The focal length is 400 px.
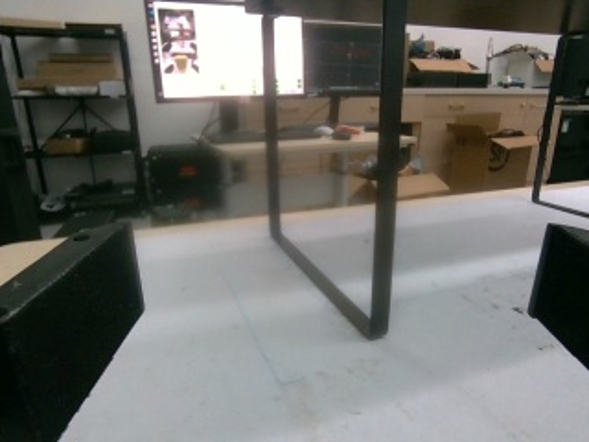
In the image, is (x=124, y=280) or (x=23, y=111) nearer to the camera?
(x=124, y=280)

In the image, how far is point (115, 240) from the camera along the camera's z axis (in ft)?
0.263

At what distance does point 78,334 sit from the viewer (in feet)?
0.226

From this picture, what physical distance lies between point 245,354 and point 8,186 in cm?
214.9

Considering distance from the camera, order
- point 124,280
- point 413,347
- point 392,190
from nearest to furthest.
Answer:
point 124,280
point 392,190
point 413,347

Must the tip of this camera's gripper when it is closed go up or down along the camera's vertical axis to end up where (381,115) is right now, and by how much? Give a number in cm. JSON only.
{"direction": "up", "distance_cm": 5.9}

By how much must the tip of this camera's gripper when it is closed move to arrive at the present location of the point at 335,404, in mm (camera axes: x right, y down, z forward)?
(9, 77, 70)

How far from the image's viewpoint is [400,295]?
283mm

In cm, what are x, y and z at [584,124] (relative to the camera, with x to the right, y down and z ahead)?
(142.5, -47.5, 194.7)

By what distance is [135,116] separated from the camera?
105.06 inches

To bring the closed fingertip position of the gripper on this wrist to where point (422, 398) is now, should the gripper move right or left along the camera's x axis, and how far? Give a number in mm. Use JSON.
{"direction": "right", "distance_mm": 50}

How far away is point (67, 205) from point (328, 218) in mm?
2660

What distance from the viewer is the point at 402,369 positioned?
0.678 ft

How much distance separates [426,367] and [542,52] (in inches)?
132.14

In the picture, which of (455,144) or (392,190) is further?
(455,144)

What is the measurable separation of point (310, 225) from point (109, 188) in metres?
2.735

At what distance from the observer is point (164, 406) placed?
0.602ft

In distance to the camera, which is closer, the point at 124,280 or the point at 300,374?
the point at 124,280

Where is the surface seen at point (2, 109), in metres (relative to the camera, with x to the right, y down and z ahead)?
(-1.395, -0.532, 1.898)

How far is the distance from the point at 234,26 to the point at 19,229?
1.437 meters

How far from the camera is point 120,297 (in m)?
0.080

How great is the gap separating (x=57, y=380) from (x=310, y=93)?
5.892ft

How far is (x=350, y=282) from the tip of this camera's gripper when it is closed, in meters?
0.197

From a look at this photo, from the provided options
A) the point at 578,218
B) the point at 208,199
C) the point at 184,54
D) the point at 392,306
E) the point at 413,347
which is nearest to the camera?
the point at 413,347

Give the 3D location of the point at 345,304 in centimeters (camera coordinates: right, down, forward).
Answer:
(3.3, 5.4, 26.0)

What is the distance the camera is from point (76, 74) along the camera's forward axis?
2.571 meters

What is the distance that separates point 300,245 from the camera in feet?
1.237
